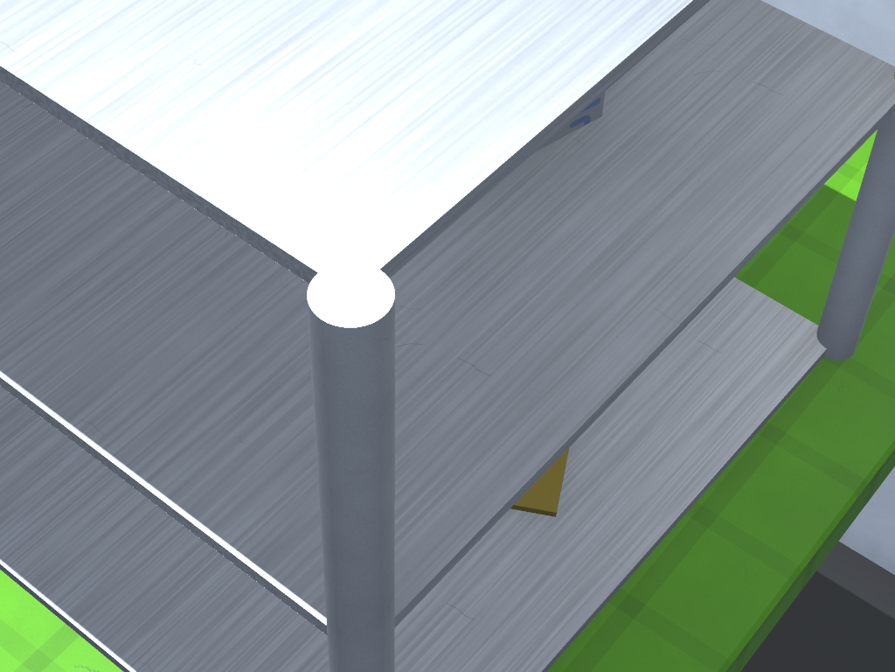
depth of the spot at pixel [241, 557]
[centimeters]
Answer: about 46.5 centimetres
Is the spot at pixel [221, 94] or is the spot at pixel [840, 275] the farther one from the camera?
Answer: the spot at pixel [840, 275]
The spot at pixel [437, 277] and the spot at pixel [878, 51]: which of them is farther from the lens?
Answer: the spot at pixel [878, 51]
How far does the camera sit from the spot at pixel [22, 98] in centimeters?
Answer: about 58.4 centimetres
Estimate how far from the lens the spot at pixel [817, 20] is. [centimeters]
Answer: about 115.9 centimetres
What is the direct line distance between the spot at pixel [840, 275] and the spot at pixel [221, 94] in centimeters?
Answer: about 37.1 centimetres
